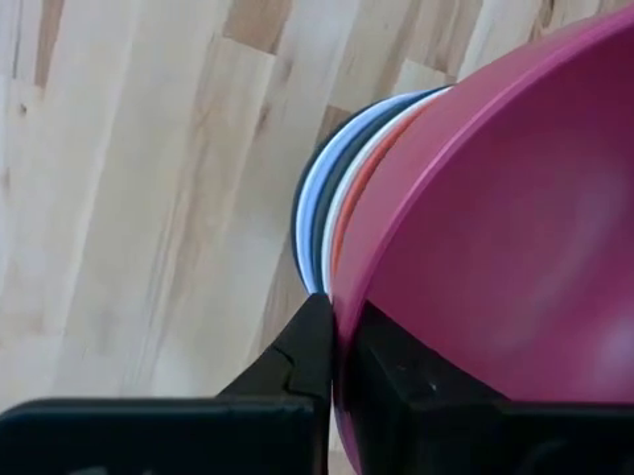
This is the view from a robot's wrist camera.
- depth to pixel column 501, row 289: 14 centimetres
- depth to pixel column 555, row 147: 12 centimetres
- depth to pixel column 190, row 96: 29 centimetres
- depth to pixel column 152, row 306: 31 centimetres
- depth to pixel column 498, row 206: 13 centimetres
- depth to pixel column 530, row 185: 13 centimetres
